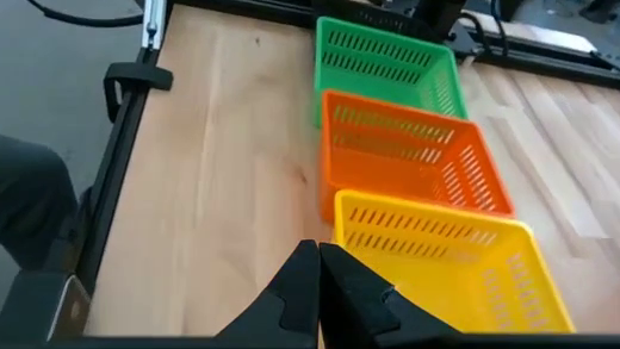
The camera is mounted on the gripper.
As seen in the photo, which lies farther from the camera: point (466, 82) or point (465, 266)? Format: JSON Answer: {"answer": "point (466, 82)"}
Which of the two, point (246, 178) or point (216, 57), is further from the camera? Format: JSON Answer: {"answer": "point (216, 57)"}
Depth estimate for point (197, 54), please. Use meters. Format: JSON Answer: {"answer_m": 0.423}
